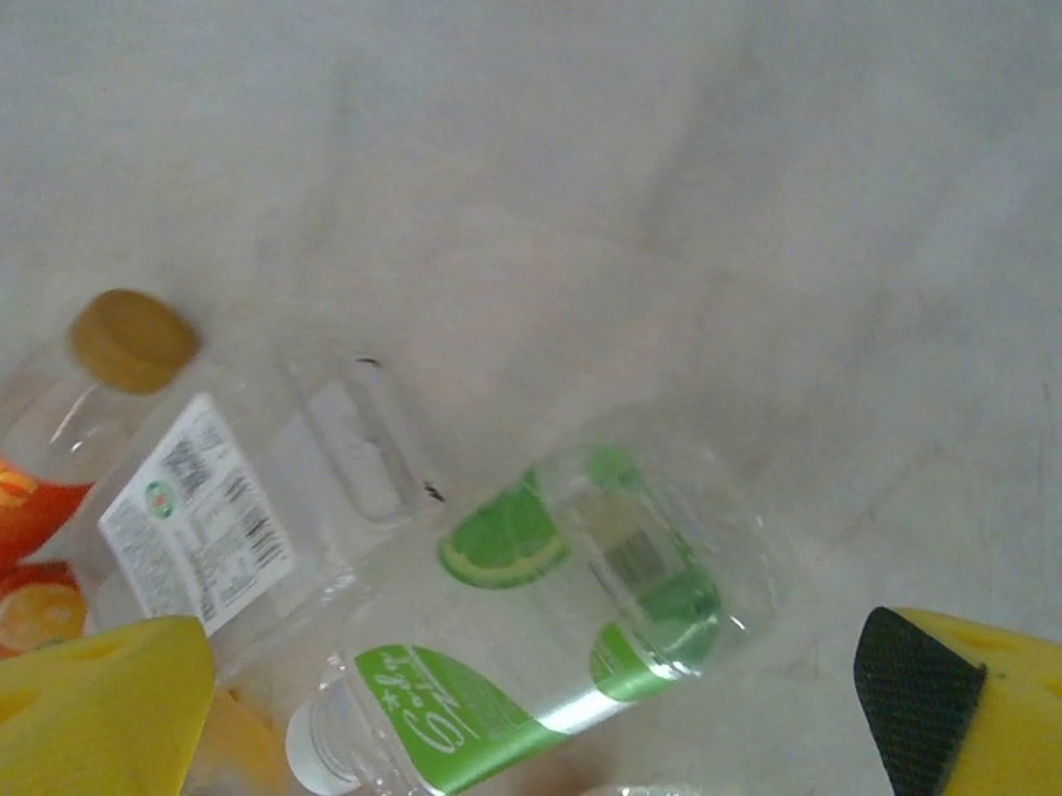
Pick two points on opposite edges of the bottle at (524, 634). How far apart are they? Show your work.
Actual span ≈ 5.2 cm
Edges: (459, 522), (580, 730)
Apparent span = √((580 - 459)² + (730 - 522)²) = 241 px
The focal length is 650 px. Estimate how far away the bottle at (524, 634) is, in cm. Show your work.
Distance from the camera = focal length · actual span / apparent span = 650 · 5.2 / 241 = 14.0 cm
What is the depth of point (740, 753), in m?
0.178
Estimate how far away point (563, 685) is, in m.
0.136
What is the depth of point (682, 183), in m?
0.171
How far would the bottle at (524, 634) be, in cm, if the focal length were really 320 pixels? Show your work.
Distance from the camera = focal length · actual span / apparent span = 320 · 5.2 / 241 = 6.9 cm
